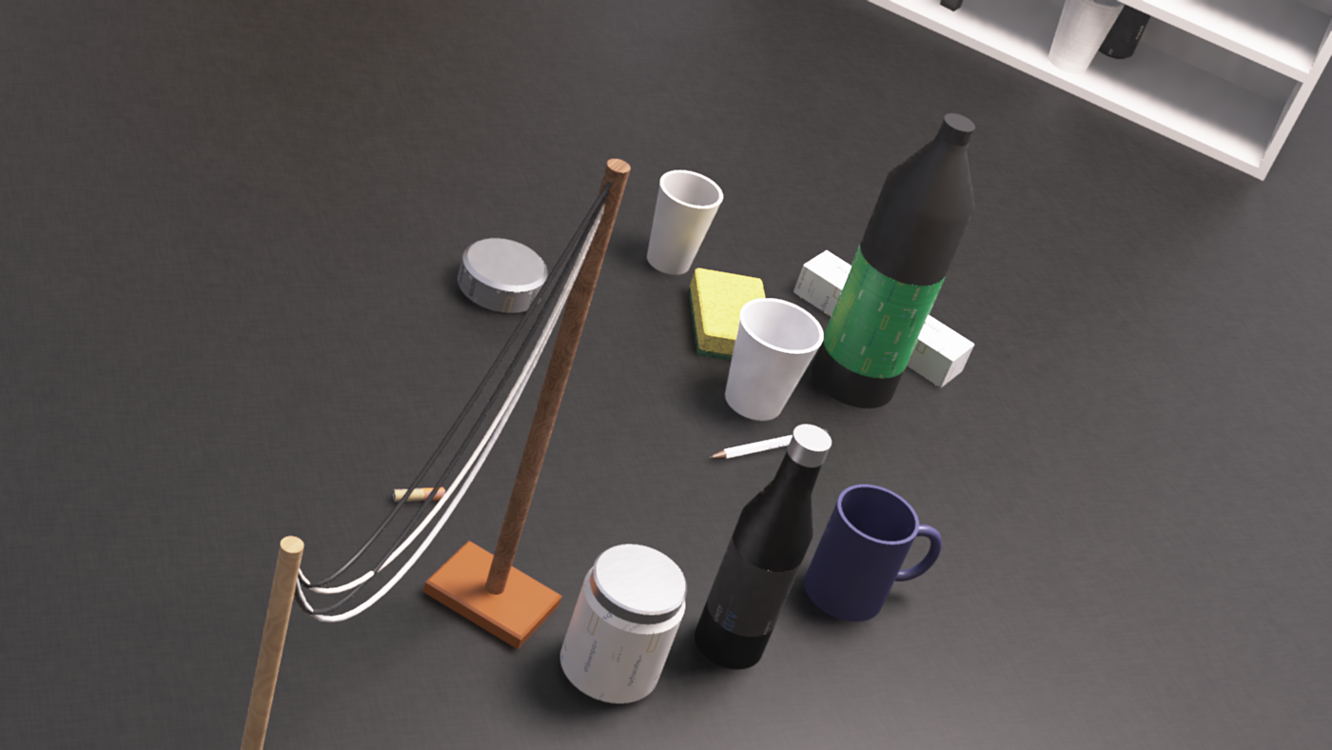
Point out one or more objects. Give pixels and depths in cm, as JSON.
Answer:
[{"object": "battery", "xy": [418, 494], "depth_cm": 162.0}, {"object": "cup", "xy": [770, 356], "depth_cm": 178.0}]

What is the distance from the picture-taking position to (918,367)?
1969 mm

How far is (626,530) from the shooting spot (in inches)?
65.66

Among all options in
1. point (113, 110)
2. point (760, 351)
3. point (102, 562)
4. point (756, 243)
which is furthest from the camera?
point (756, 243)

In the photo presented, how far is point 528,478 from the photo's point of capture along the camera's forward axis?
1.467 m

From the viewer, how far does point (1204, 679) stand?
67.58 inches

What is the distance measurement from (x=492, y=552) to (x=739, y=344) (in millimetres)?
344

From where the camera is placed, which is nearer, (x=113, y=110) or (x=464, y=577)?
(x=464, y=577)

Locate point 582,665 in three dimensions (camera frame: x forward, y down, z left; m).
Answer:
(1.487, 0.227, 0.065)

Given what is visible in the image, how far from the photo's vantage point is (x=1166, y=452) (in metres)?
1.980

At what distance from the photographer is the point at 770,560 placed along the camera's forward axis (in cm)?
149.4

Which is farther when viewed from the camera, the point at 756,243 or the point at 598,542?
the point at 756,243

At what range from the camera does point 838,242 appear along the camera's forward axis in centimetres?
213.1

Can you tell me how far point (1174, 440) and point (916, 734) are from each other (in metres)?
0.589

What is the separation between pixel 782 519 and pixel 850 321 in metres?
0.417

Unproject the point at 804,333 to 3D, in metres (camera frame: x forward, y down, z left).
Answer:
(1.836, -0.040, -0.134)

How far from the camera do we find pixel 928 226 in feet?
5.795

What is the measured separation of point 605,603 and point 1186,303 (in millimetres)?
1052
